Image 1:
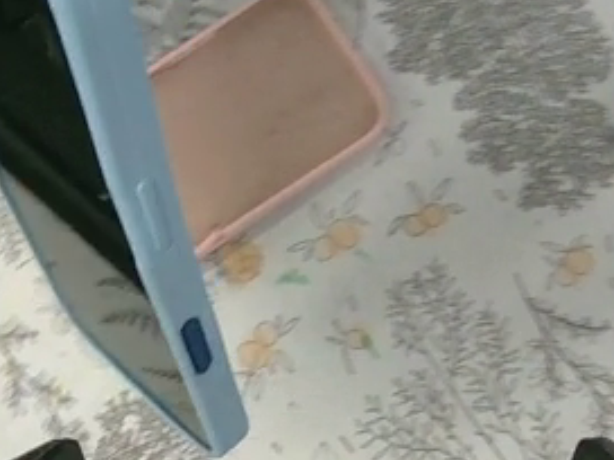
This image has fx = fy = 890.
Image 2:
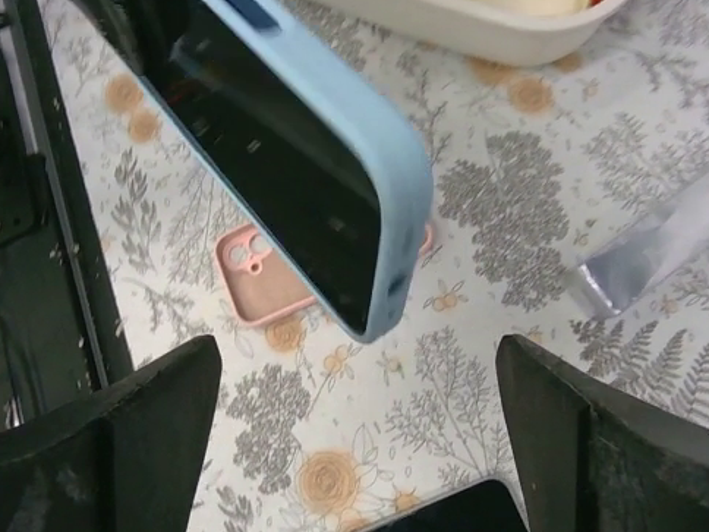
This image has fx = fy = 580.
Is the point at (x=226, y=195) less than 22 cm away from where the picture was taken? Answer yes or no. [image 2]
no

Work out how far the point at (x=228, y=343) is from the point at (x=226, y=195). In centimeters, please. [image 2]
11 cm

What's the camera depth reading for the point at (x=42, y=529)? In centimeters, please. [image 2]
7 cm

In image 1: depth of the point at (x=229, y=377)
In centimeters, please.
21 cm

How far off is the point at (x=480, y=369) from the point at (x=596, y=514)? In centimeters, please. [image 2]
30 cm

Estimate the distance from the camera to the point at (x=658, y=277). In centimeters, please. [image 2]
33 cm

